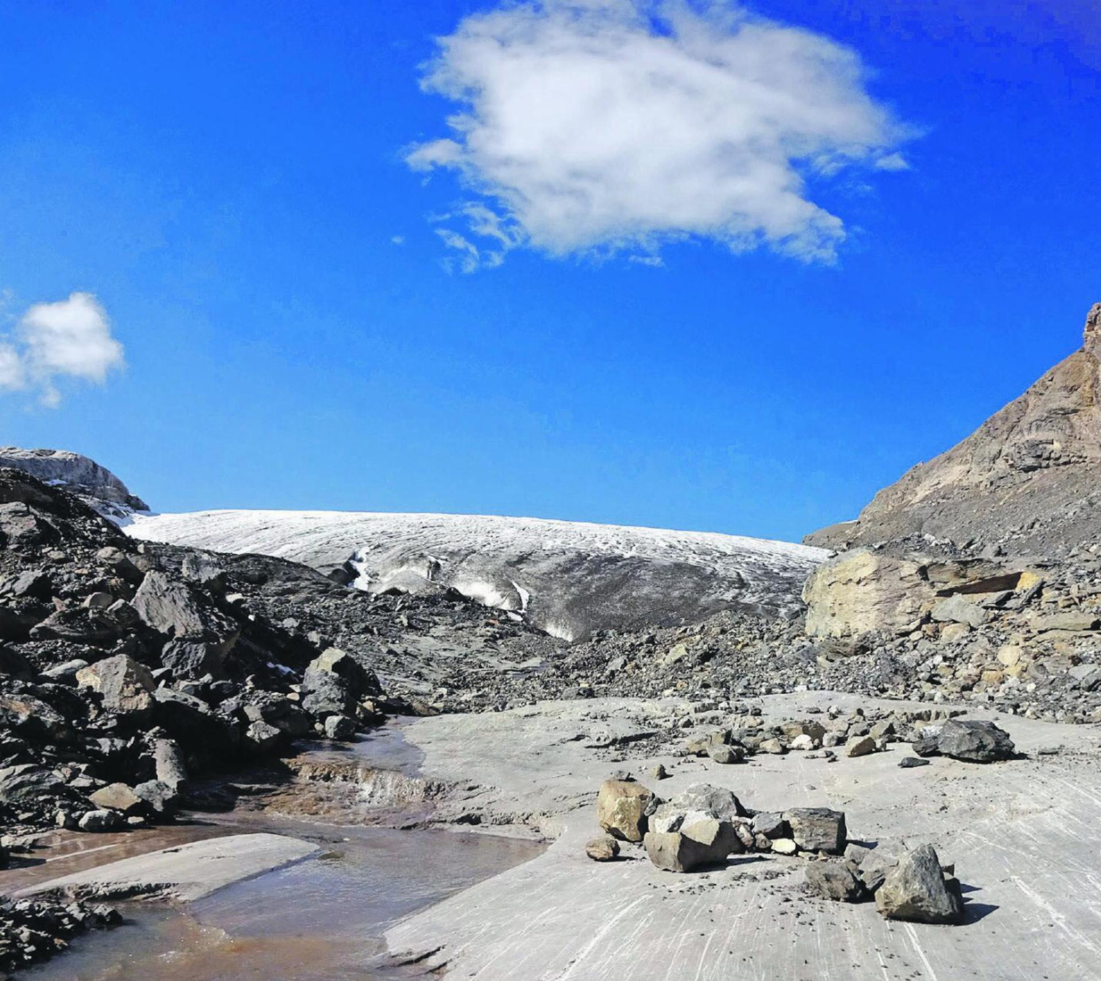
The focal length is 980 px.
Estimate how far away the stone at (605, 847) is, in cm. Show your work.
Opposite edges: (585, 848), (620, 848)
Physical size ≈ 24.1 cm
Size in pixels = 620 - 585 = 35 px
Depth = focal length · physical size / size in pixels = 980 · 24.1 / 35 = 674.8 cm
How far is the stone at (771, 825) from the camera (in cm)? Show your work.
Opposite edges: (752, 825), (789, 825)
Physical size ≈ 23.5 cm
Size in pixels = 789 - 752 = 37 px
Depth = focal length · physical size / size in pixels = 980 · 23.5 / 37 = 622.4 cm
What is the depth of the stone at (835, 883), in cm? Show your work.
Opposite edges: (805, 877), (864, 883)
Physical size ≈ 31.5 cm
Size in pixels = √((864 - 805)² + (883 - 877)²) = 59 px
Depth = focal length · physical size / size in pixels = 980 · 31.5 / 59 = 523.2 cm
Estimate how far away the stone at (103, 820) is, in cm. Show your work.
Opposite edges: (77, 821), (124, 821)
Physical size ≈ 36.3 cm
Size in pixels = 124 - 77 = 47 px
Depth = focal length · physical size / size in pixels = 980 · 36.3 / 47 = 756.9 cm
